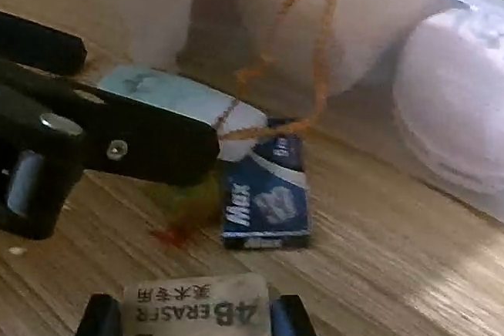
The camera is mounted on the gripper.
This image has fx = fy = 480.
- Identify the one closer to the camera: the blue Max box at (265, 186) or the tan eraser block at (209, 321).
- The tan eraser block.
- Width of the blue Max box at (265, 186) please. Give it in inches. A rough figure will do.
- I'd estimate 1 inch.
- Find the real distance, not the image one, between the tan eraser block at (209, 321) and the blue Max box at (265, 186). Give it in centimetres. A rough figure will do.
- It comes to 5 centimetres.
